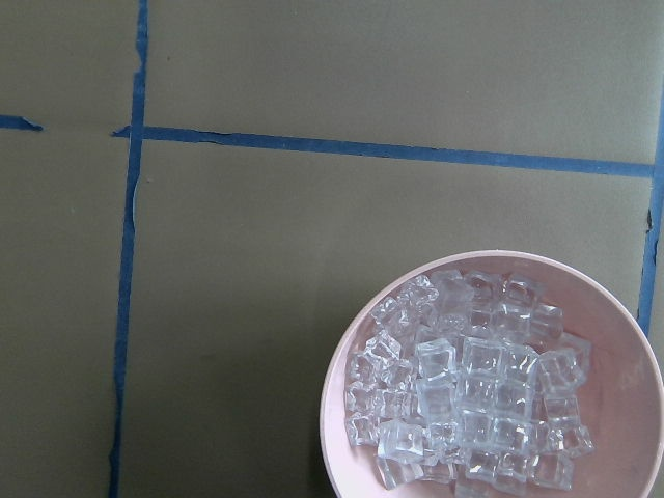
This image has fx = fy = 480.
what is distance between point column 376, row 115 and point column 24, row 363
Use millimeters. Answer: 342 millimeters
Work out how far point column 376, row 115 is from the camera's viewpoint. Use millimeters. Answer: 369 millimeters
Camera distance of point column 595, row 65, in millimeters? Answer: 364 millimeters
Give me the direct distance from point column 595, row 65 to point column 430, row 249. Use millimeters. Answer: 187 millimeters
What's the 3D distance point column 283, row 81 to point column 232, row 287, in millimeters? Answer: 165 millimeters
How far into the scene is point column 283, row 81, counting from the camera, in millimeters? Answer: 369 millimeters
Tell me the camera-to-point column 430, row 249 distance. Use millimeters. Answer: 374 millimeters
